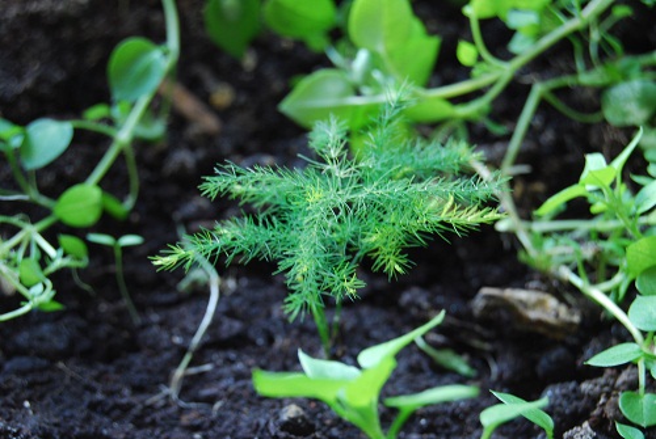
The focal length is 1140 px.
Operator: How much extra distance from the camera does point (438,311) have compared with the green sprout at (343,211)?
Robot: 3.7 cm
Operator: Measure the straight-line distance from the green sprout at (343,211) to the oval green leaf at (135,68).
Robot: 7.5 cm
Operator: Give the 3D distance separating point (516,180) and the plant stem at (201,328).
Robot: 6.9 cm
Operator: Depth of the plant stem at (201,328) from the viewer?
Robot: 21.1 cm
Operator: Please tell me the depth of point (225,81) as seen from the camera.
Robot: 26.0 cm
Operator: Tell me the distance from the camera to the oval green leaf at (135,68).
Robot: 23.0 cm
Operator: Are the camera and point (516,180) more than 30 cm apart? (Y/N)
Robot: N
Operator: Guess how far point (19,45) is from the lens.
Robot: 23.8 cm
